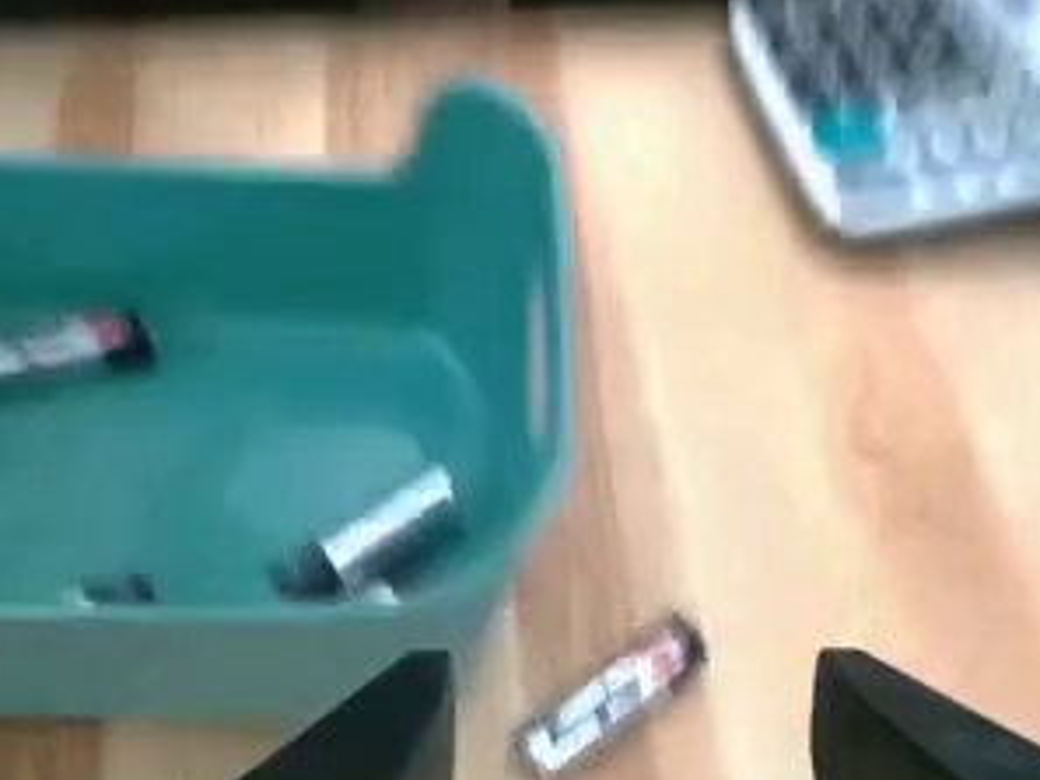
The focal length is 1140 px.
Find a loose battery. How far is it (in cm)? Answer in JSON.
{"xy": [607, 704], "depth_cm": 25.1}
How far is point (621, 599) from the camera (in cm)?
27.6
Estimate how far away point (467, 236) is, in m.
0.28
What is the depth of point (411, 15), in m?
0.40
